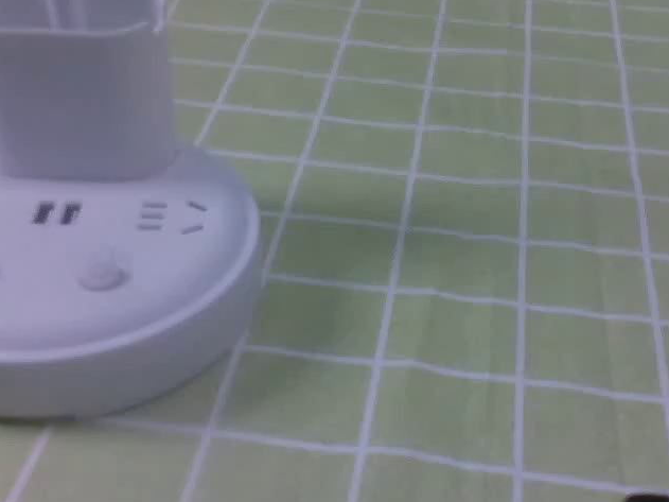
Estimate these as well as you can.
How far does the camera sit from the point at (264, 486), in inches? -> approximately 11.0 inches
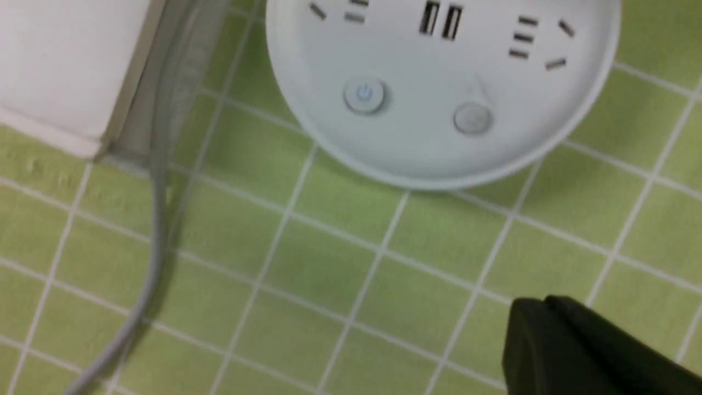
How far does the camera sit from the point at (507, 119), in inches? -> approximately 7.5 inches
